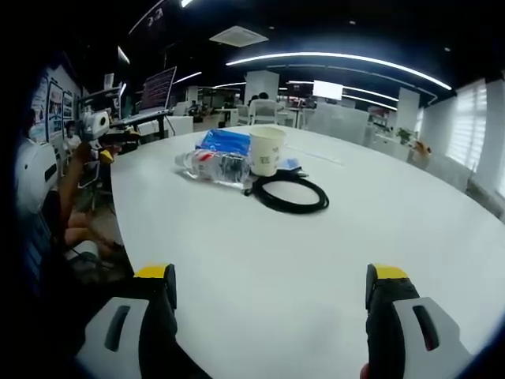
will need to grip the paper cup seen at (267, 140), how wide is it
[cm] 5.4 cm.
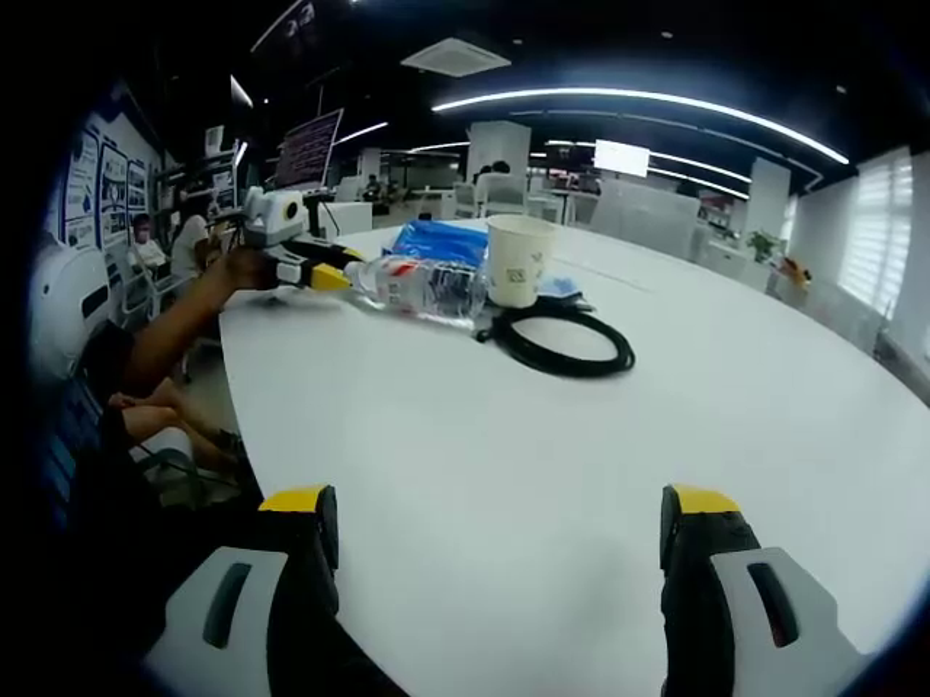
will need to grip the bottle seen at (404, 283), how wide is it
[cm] 5.6 cm.
